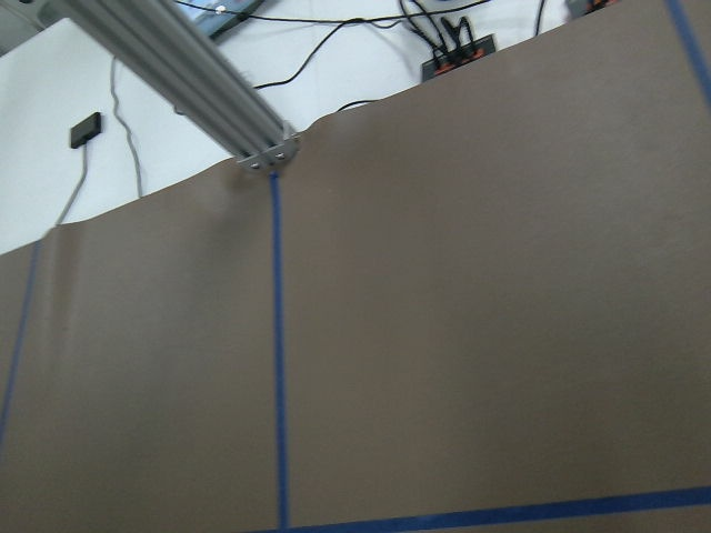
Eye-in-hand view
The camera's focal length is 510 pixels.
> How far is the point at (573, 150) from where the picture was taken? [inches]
17.0 inches.
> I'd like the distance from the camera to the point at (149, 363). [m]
0.557 metres.
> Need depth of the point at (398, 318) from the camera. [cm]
45.0 centimetres.
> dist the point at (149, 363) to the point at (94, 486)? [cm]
13.4 centimetres.
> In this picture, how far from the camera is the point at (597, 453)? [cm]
35.4 centimetres.
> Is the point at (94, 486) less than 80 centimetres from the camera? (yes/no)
Yes.
